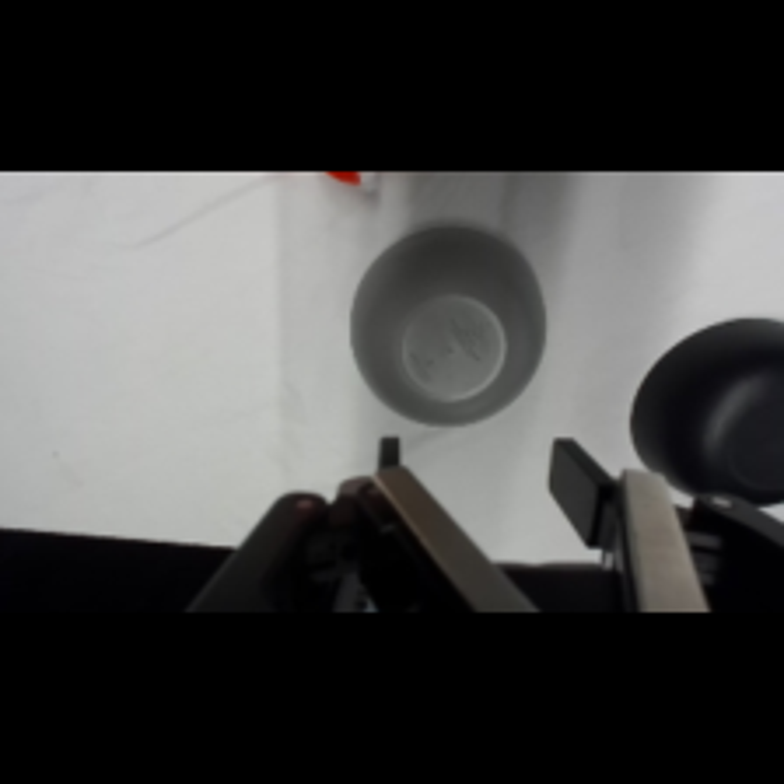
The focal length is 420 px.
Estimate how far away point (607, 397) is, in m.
0.407
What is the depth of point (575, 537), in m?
0.461
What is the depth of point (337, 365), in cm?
40.7
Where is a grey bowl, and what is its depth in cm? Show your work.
Pixel: (449, 323)
Opposite edges: (448, 229), (448, 425)
Span in the image = 425 - 229 = 196 px
Real span ≈ 16.5 cm
Depth = focal length × real span / span in the image = 420 × 16.5 / 196 = 35.4 cm
